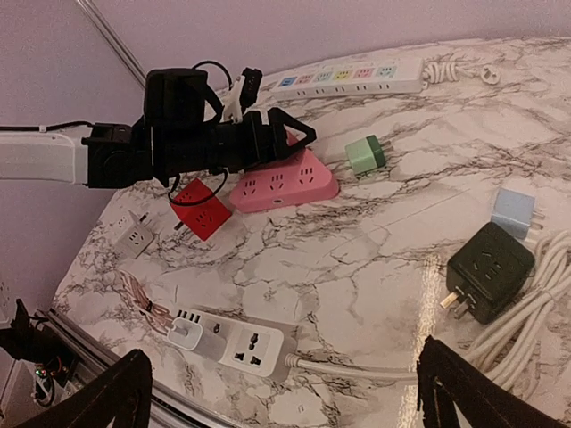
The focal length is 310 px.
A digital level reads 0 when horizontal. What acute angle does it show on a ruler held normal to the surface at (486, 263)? about 88 degrees
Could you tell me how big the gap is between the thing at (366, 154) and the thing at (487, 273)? about 177 millimetres
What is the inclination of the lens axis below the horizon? about 44 degrees
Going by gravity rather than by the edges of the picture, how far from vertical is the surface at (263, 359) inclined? about 88 degrees
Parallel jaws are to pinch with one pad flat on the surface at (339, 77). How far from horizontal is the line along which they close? about 87 degrees
